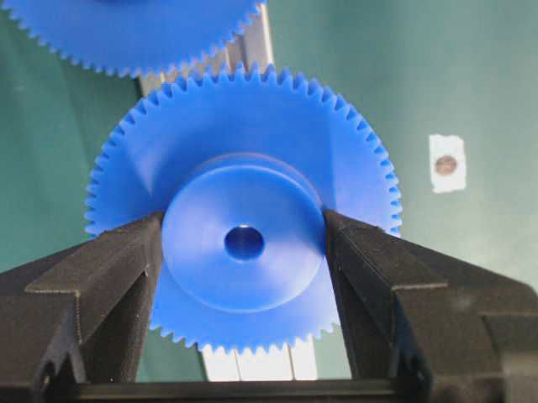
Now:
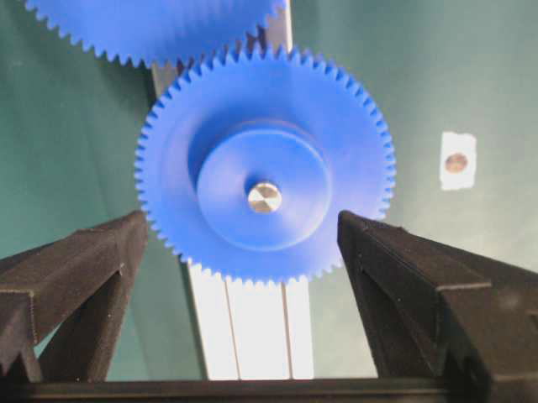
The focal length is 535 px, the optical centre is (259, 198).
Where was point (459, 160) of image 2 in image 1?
[448, 162]
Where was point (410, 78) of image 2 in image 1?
[392, 83]
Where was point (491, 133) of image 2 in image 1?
[478, 134]
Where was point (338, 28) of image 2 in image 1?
[318, 37]
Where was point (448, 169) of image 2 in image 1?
[438, 172]
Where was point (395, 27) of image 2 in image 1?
[373, 34]
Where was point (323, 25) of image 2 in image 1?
[303, 36]
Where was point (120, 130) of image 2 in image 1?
hidden
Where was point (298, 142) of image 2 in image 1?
moved
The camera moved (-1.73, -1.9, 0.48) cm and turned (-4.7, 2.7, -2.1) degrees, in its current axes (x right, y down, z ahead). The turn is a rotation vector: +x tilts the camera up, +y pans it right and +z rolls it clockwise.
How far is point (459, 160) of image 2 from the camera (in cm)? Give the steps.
In image 1: (448, 162)
Lens distortion: small
Corrected for the turn = (448, 162) rotated by (4.7, -2.7, 2.1) degrees = (423, 125)
Disparity in x = 423 - 459 = -36 px
Pixels from centre = 423 - 259 = 164 px
Depth = (focal length × move right - pixels from centre × move ahead) / disparity = (535 × (-1.73) - 164 × 0.48) / (-36) = (-925.55 - 78.72) / (-36) = -1004.27 / (-36) = 27.9 cm
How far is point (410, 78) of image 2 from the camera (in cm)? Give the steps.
In image 1: (392, 83)
Lens distortion: small
Corrected for the turn = (392, 83) rotated by (4.7, -2.7, 2.1) degrees = (373, 42)
Disparity in x = 373 - 410 = -37 px
Pixels from centre = 373 - 259 = 114 px
Depth = (focal length × move right - pixels from centre × move ahead) / disparity = (535 × (-1.73) - 114 × 0.48) / (-37) = (-925.55 - 54.72) / (-37) = -980.27 / (-37) = 26.5 cm
